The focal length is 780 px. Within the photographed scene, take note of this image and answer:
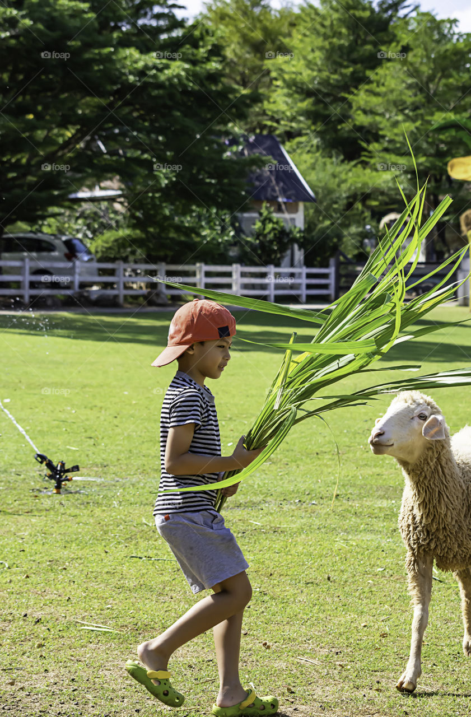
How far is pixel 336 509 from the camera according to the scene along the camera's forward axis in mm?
5664

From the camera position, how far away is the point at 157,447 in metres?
7.55

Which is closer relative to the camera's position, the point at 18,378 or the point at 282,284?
the point at 18,378

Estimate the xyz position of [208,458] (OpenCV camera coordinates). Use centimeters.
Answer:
(-10, 36, 281)

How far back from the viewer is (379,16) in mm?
44312

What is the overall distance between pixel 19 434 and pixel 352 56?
39410mm

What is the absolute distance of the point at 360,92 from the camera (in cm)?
3922

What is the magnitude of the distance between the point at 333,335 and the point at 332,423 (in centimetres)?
602

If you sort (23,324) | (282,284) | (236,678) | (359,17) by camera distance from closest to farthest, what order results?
(236,678) → (23,324) → (282,284) → (359,17)

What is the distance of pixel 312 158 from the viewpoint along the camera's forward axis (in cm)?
4006

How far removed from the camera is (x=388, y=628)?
3715mm

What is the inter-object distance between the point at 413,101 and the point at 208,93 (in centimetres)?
1513

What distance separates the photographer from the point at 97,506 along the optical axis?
5637mm

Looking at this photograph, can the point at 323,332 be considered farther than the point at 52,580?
No

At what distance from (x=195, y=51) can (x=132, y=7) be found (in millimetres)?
2401

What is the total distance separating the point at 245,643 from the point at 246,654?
0.36 ft

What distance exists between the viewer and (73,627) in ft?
11.9

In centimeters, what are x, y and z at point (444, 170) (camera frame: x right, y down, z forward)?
(947, -854, 3550)

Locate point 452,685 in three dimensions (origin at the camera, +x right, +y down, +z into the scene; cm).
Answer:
(88, 133, 318)

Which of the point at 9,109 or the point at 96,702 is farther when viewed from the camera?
the point at 9,109

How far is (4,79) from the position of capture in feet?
73.1

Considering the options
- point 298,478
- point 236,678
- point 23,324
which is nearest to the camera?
point 236,678

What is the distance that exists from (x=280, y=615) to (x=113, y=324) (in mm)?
16088
